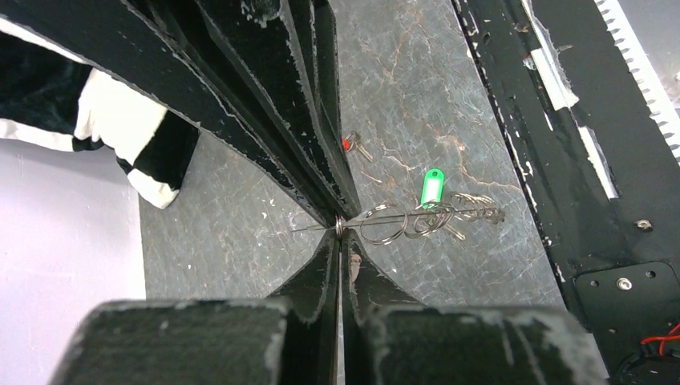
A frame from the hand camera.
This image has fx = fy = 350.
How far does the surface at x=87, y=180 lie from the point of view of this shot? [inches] I'd say 27.5 inches.
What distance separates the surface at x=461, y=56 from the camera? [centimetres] The depth is 39.7 centimetres.
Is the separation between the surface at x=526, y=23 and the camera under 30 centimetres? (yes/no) No.
